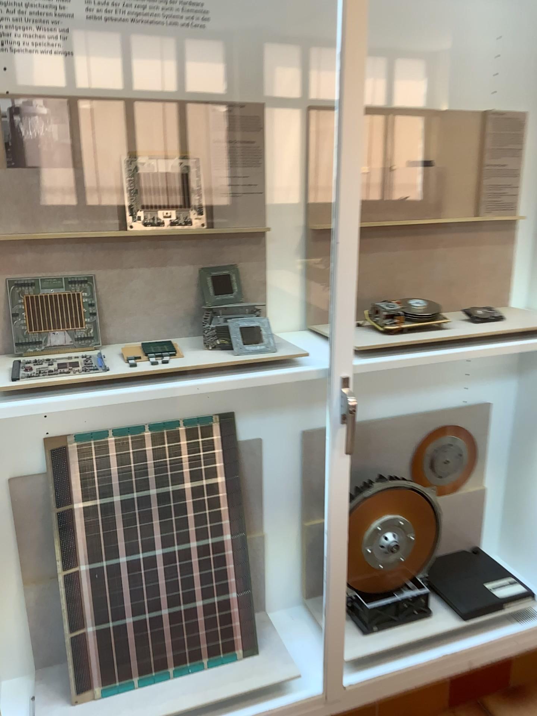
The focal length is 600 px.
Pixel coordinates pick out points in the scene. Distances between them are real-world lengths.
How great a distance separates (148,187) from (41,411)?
573 mm

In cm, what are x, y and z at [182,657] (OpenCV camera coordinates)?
(-24, 87, 169)

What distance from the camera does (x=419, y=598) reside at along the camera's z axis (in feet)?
6.19

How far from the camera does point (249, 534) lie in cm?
182

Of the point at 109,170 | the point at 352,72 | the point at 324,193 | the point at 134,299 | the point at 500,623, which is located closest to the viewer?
the point at 352,72

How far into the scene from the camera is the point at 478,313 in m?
1.80

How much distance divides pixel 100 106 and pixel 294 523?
133cm

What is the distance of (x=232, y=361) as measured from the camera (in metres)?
1.40

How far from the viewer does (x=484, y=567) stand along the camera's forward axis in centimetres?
207

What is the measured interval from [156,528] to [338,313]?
800 mm

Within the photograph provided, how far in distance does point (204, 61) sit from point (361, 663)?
1736 mm

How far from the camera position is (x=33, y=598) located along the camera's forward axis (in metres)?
1.68

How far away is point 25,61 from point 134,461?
1.03 metres

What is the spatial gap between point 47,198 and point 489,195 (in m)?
1.27

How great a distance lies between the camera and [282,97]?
1.57 meters

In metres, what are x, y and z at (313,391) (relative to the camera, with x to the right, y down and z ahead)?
(0.14, 0.13, 1.86)

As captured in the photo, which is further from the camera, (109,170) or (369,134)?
(369,134)

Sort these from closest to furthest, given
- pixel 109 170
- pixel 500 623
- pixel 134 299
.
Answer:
pixel 109 170, pixel 134 299, pixel 500 623

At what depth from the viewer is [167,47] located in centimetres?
144

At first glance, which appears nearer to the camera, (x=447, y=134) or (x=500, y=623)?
(x=447, y=134)

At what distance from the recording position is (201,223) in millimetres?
1440

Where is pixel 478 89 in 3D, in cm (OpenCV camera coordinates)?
(62, -76, 175)
